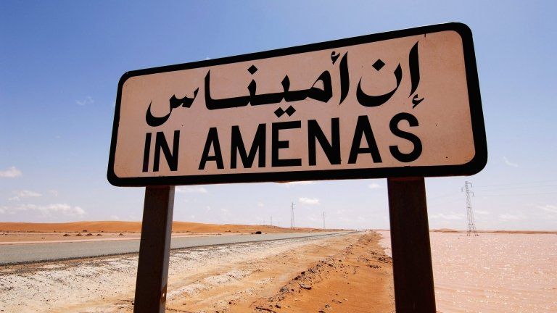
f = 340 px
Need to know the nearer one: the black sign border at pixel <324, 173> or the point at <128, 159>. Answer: The black sign border at pixel <324, 173>.
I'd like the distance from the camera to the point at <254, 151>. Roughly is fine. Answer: 150cm.
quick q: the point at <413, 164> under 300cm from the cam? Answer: Yes.
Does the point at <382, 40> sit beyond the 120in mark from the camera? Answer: No.
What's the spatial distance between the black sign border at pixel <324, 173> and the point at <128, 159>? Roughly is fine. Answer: 95cm.
